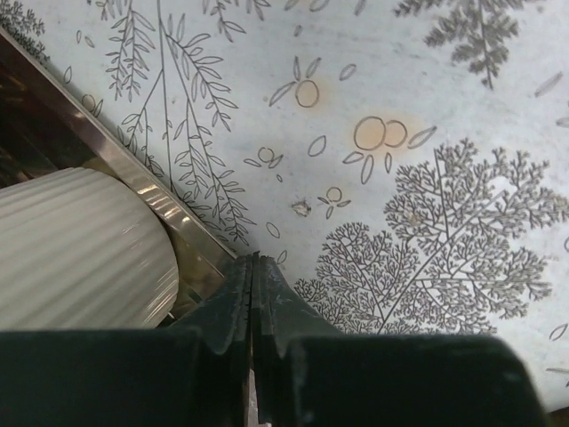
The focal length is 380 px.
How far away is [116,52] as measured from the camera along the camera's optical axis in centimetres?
14.4

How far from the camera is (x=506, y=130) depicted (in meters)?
0.111

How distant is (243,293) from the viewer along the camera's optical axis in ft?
0.326

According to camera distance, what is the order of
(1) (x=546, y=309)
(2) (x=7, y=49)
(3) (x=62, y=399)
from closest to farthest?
(3) (x=62, y=399)
(1) (x=546, y=309)
(2) (x=7, y=49)

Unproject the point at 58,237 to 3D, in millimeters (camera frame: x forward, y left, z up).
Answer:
(123, 76, -8)

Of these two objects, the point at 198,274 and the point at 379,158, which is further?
the point at 198,274

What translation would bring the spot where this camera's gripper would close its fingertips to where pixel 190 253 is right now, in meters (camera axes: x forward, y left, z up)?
(0.016, 0.031, 0.003)

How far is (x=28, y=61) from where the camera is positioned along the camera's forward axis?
6.06 inches

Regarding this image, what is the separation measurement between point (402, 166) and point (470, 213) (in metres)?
0.026

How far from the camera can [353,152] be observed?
12.9cm

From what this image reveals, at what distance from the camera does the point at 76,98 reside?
0.523 feet

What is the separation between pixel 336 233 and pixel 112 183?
9.4 centimetres

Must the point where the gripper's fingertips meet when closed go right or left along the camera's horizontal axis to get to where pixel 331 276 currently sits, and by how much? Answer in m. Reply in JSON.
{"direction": "right", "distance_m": 0.028}

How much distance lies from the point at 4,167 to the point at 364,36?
180 mm

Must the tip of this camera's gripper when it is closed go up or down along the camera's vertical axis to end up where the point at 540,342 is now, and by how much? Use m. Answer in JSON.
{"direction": "down", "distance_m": 0.023}

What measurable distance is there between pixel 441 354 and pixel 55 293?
0.116 m

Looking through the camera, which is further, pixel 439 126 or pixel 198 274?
pixel 198 274

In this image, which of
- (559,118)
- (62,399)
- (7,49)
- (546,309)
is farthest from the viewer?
(7,49)

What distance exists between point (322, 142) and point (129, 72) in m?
0.081

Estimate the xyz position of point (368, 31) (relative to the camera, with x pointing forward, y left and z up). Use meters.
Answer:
(0.113, -0.024, 0.053)

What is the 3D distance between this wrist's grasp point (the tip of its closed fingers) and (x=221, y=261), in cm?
1.9

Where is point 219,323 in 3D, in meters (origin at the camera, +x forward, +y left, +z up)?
(0.080, 0.014, -0.023)

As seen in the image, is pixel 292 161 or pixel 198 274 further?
pixel 198 274

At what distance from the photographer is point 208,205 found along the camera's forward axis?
15.7cm

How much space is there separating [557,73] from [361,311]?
0.099 meters

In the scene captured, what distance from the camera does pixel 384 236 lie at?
0.448 ft

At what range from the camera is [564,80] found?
10.3 cm
